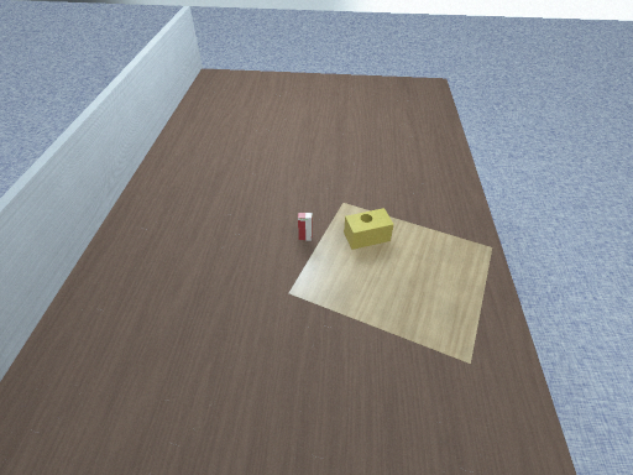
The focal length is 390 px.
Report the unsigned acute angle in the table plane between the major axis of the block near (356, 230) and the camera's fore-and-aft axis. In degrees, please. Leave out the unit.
73
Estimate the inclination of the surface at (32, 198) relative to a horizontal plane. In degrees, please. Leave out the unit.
90
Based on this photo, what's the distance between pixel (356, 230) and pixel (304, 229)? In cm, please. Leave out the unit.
10.9
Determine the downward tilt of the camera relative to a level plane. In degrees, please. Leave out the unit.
47
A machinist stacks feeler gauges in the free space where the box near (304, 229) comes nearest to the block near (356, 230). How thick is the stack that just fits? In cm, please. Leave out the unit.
7.0
